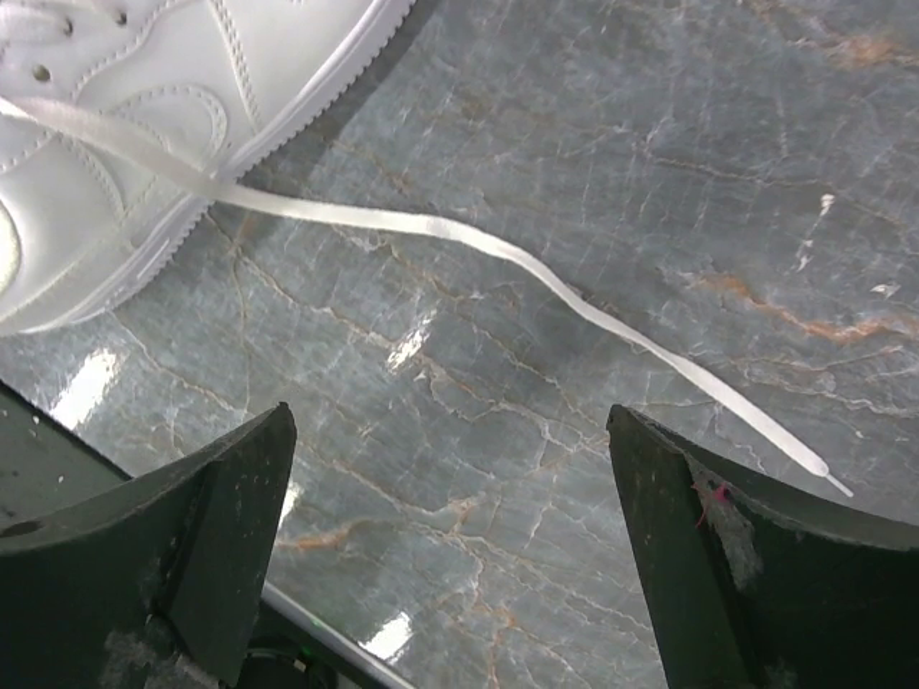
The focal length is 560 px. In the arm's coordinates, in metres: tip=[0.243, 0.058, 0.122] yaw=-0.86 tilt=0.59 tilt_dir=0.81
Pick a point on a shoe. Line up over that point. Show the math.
Shoe: at (221, 78)
Spot straight below the gripper: (466, 325)
Error right in the picture ≈ -0.076 m
Error up in the picture ≈ 0.094 m
Picture right, in the arm's axes = (cos(yaw), sin(yaw)) = (cos(-0.86), sin(-0.86)) = (0.652, -0.758)
Picture up, in the arm's axes = (-sin(yaw), cos(yaw)) = (0.758, 0.652)
Move = error right * picture right + error up * picture up = -0.076 * (0.652, -0.758) + 0.094 * (0.758, 0.652) = (0.022, 0.119) m
New position = tip + move = (0.243, 0.058) + (0.022, 0.119) = (0.265, 0.177) m
Distance to move = sqrt(0.022^2 + 0.119^2) = 0.121 m
Lined up before moving (within 0.02 m)? 0.121 >= 0.02, so no
